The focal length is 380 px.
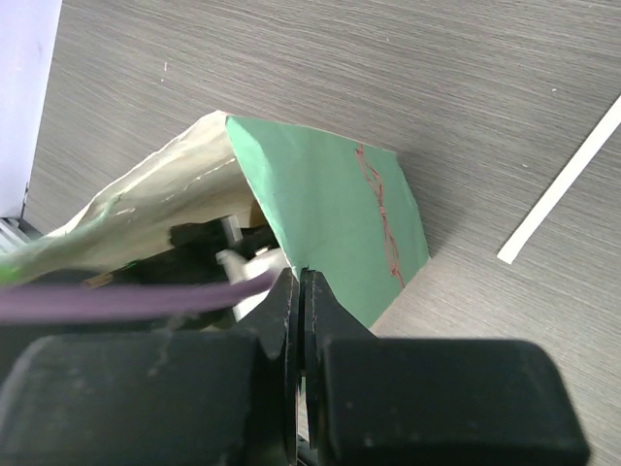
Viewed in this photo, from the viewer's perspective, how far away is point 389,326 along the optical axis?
0.39 metres

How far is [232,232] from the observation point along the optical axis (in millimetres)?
221

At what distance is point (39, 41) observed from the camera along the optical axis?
61.5 cm

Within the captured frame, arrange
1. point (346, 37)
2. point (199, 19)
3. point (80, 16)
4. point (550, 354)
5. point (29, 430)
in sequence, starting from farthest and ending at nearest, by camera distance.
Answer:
point (80, 16)
point (199, 19)
point (346, 37)
point (550, 354)
point (29, 430)

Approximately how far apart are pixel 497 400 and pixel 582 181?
0.35 m

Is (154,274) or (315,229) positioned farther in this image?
(154,274)

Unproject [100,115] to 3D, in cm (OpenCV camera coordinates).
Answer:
(-31.1, -17.3, 55.4)

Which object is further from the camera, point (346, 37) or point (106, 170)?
point (106, 170)

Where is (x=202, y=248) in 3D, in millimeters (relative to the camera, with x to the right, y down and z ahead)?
(-64, 9, 222)

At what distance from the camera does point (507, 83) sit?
1.065 feet

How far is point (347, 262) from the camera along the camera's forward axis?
0.592 ft

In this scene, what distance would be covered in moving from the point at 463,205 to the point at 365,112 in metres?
0.13

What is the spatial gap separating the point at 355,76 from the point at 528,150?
177 mm

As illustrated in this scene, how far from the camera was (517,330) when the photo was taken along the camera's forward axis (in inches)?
13.29

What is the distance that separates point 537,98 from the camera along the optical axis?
0.32 m

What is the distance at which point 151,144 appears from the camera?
51.4 cm

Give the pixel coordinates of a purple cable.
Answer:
(116, 301)

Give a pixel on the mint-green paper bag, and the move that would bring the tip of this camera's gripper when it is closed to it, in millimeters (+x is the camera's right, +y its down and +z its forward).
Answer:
(330, 209), offset (11, -28, 22)

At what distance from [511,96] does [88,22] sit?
0.58 meters
